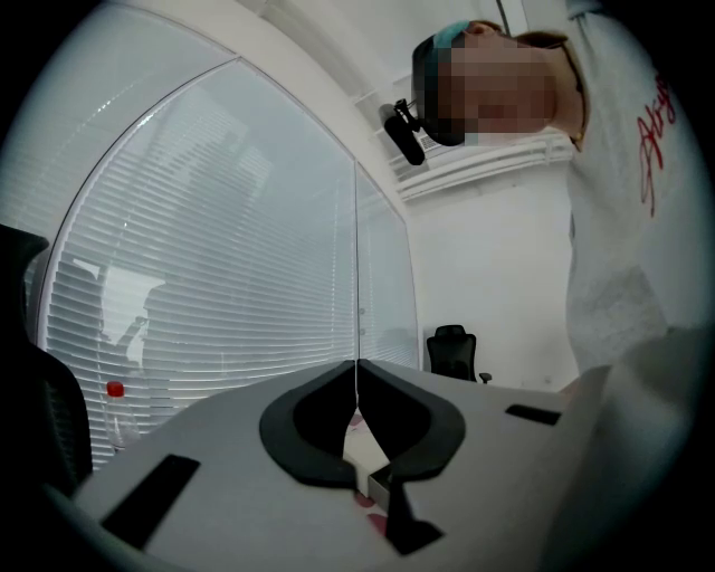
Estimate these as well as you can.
Prompt: Give the depth of the spot at pixel (485, 197) relative to the camera.
Response: 167.8 centimetres

Prompt: Need depth of the spot at pixel (326, 227) from the camera.
Response: 79.5 centimetres

Prompt: Determine the distance from the spot at pixel (399, 349) to the spot at pixel (238, 152).
Response: 147.5 centimetres

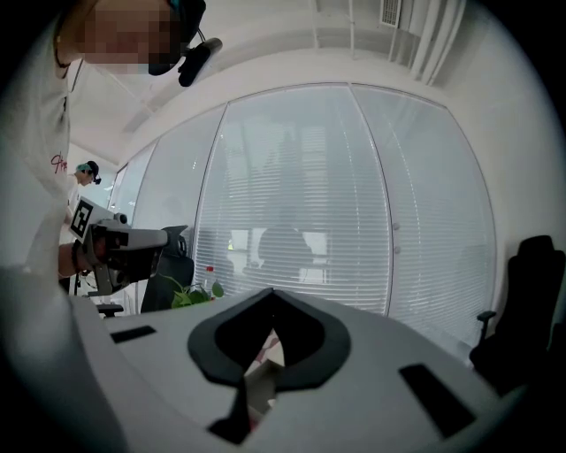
Prompt: Give the depth of the spot at pixel (222, 216) relative to the camera.
Response: 75.1 centimetres

Prompt: Need depth of the spot at pixel (201, 245) from the camera.
Response: 75.9 centimetres

Prompt: Determine the distance from the spot at pixel (388, 156) to the spot at pixel (201, 245).
Response: 120.9 centimetres

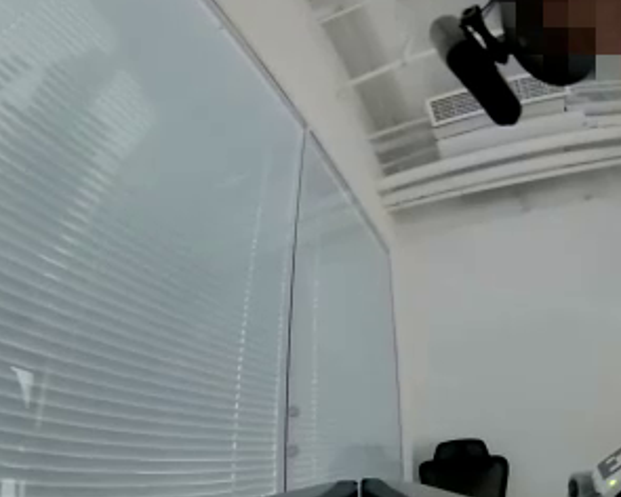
Prompt: Give the depth of the spot at pixel (158, 453) relative to the camera.
Response: 47.1 centimetres

Prompt: Need depth of the spot at pixel (476, 314) from the camera.
Response: 183.7 centimetres

Prompt: Determine the distance from the spot at pixel (607, 329) to the spot at pixel (514, 399).
Response: 72.8 centimetres

